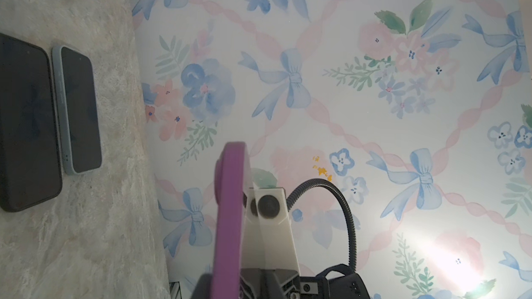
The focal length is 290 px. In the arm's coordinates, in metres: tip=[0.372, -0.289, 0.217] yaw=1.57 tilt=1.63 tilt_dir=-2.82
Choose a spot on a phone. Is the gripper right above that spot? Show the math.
Phone: pixel (71, 64)
Going straight down, the gripper lands: left of the picture
Error right in the picture ≈ -0.116 m, ignoring height (the point only appears right of the landing spot because of the viewpoint)
Error up in the picture ≈ 0.284 m
Picture right, in the arm's axes = (cos(yaw), sin(yaw)) = (cos(1.57), sin(1.57)) = (0.001, 1.000)
Picture up, in the arm's axes = (-sin(yaw), cos(yaw)) = (-1.000, 0.001)
Move = error right × picture right + error up × picture up = -0.116 × (0.001, 1.000) + 0.284 × (-1.000, 0.001) = (-0.284, -0.116) m
New position = tip + move = (0.372, -0.289) + (-0.284, -0.116) = (0.088, -0.405) m
Length of the move = √((-0.284)² + (-0.116)²) = 0.307 m
Lined up (within 0.02 m)? 0.307 ≥ 0.02, so no
